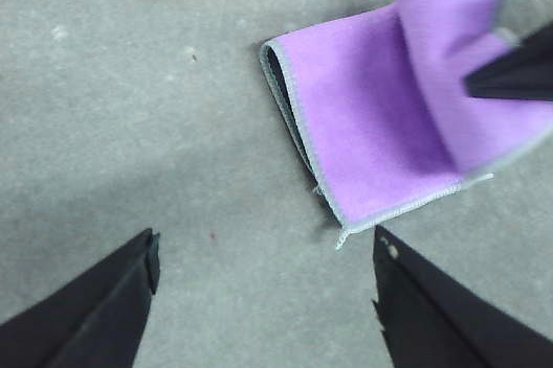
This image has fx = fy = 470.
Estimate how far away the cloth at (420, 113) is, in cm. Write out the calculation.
Real size ≈ 13.2 cm
Opposite edges: (373, 10), (456, 190)
Size in the image = √((456 − 373)² + (190 − 10)²) = 198 px
Distance = focal length × real size / size in the image = 470 × 13.2 / 198 = 31.3 cm
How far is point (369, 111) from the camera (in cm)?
30.6
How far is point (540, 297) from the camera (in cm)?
30.5
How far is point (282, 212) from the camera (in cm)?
28.6
